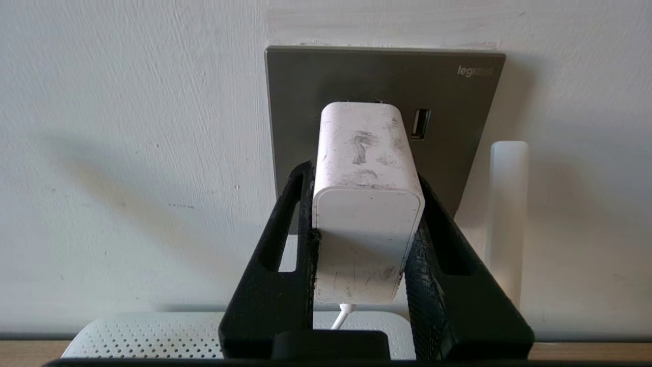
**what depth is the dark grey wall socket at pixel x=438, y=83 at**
12.8 cm.

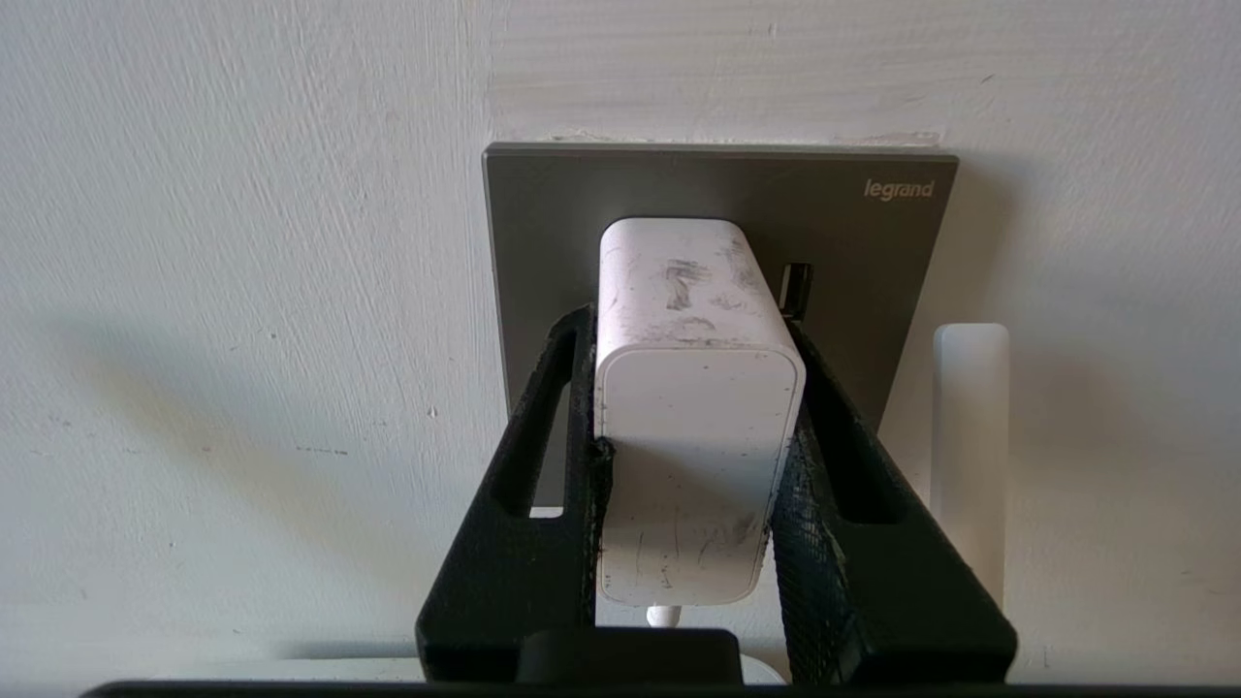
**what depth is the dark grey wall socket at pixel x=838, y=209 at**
12.3 cm.

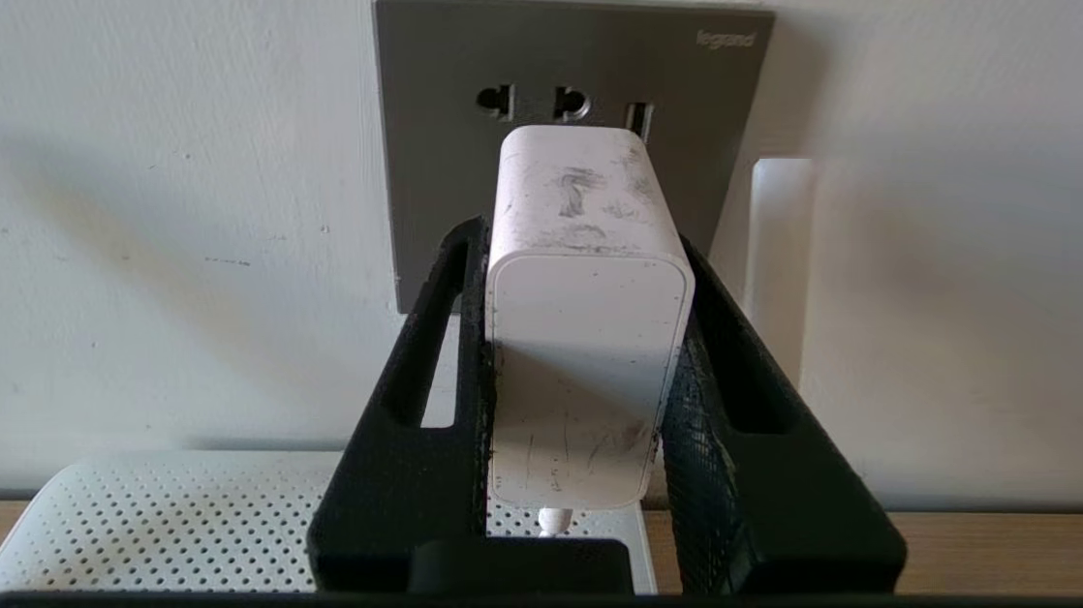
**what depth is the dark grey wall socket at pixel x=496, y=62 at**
14.6 cm.

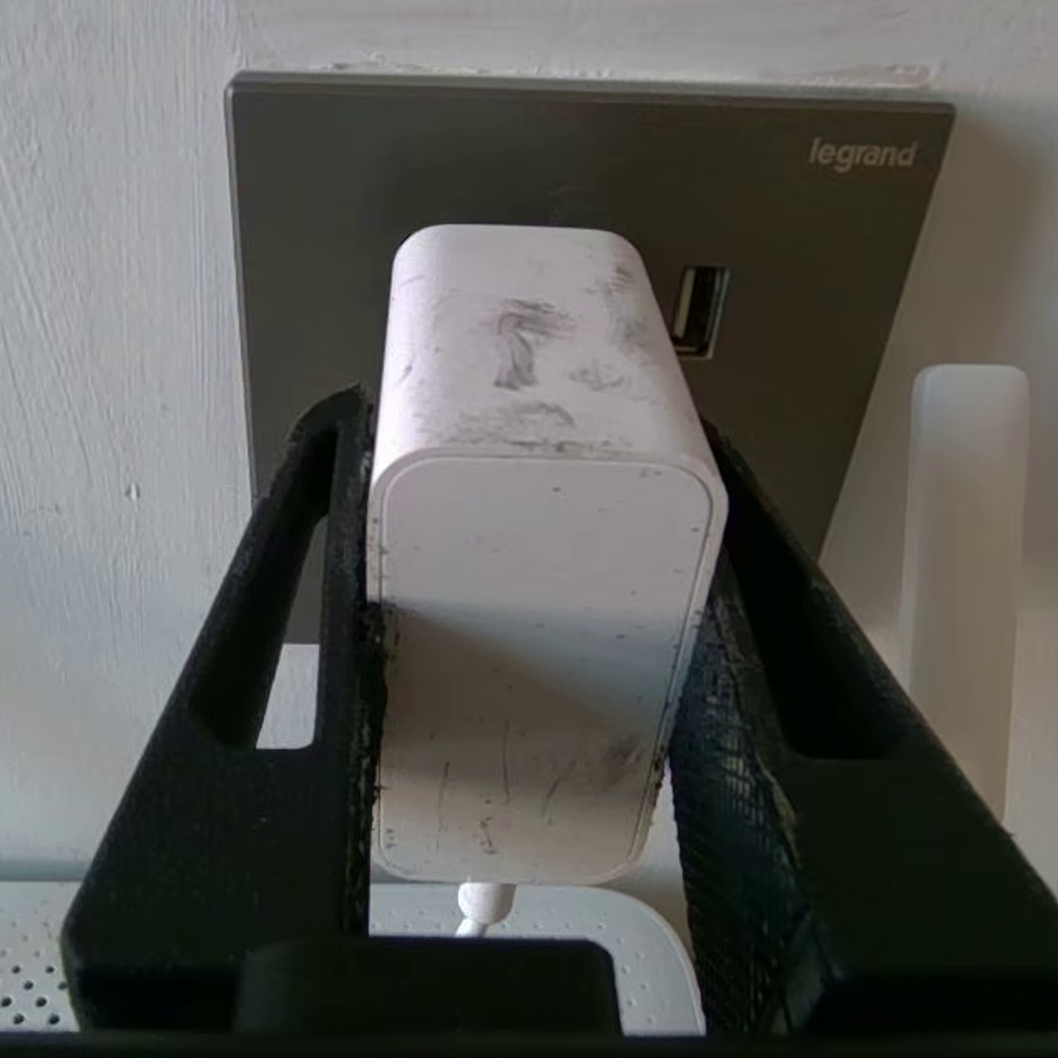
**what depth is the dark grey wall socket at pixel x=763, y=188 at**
13.8 cm.

